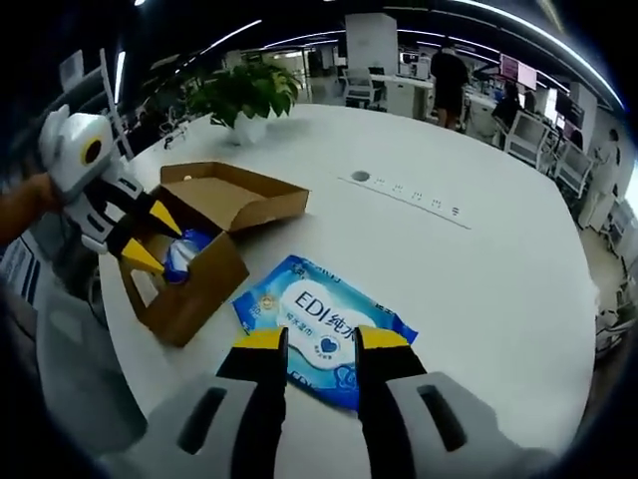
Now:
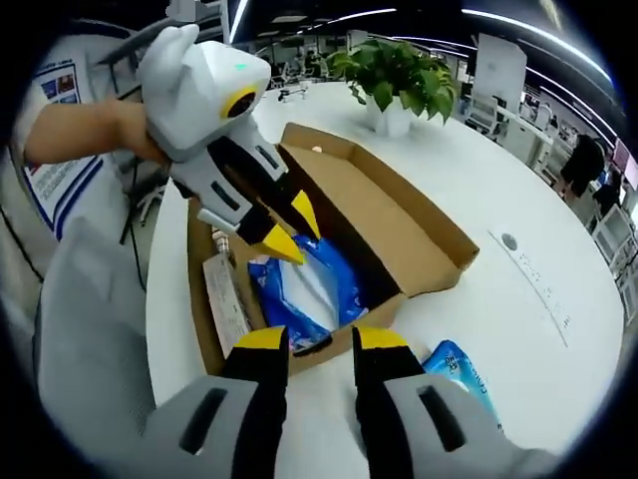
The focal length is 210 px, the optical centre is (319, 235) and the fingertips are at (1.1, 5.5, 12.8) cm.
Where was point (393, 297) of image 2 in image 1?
[217, 237]
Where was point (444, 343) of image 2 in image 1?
[287, 259]
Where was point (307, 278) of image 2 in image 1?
[187, 256]
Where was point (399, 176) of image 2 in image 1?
[244, 170]
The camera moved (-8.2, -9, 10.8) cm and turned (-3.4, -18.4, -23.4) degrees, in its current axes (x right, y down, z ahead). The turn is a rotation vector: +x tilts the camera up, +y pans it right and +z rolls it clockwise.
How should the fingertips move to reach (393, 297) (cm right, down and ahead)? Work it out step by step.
In image 1: (217, 237)
Lens distortion: too large to triangulate
Depth by eye: about 14.1 cm
Right of the camera: about 5.3 cm
Down from the camera: about 4.5 cm
From the fingertips = (right, down, depth) - fingertips = (5.3, 4.5, 14.1) - (1.1, 5.5, 12.8) = (4.2, -1.0, 1.3) cm
Between the fingers? maybe
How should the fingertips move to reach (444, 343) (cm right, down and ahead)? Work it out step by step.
In image 1: (287, 259)
Lens distortion: too large to triangulate
Depth by eye: about 15.6 cm
Right of the camera: about 11.9 cm
Down from the camera: about 10.3 cm
From the fingertips = (right, down, depth) - fingertips = (11.9, 10.3, 15.6) - (1.1, 5.5, 12.8) = (10.8, 4.8, 2.8) cm
Between the fingers? no
